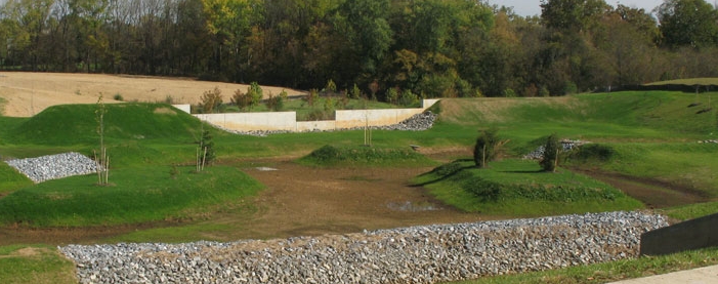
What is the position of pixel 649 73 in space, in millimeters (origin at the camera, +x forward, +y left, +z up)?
(74282, -25396, 6027)

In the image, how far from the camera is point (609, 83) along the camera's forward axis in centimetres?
7503

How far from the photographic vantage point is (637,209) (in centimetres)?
2789

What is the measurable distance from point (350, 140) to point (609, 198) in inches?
757

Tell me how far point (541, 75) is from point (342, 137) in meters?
35.2

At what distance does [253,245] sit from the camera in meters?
18.7

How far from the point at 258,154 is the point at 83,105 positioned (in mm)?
12375

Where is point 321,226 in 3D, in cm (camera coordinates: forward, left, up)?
(2410, 112, -247)

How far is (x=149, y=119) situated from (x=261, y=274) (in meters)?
31.3

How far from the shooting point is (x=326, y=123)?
5456 cm

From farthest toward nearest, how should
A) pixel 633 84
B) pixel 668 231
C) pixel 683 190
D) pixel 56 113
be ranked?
pixel 633 84 > pixel 56 113 > pixel 683 190 > pixel 668 231

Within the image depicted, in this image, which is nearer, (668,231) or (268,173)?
(668,231)

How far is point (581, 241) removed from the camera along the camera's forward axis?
2202cm

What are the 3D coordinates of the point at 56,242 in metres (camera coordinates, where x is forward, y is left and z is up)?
(20.98, 7.91, -2.63)

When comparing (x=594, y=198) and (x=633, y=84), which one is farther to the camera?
(x=633, y=84)

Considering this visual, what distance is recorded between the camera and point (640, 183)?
35083mm

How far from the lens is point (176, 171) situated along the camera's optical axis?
2910 centimetres

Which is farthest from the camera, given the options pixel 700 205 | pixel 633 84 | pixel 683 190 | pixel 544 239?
pixel 633 84

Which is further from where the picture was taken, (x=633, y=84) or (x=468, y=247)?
(x=633, y=84)

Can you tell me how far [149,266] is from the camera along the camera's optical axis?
54.9ft

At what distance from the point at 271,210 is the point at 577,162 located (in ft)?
62.1

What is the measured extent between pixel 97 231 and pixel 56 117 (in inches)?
917

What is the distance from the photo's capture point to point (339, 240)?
773 inches
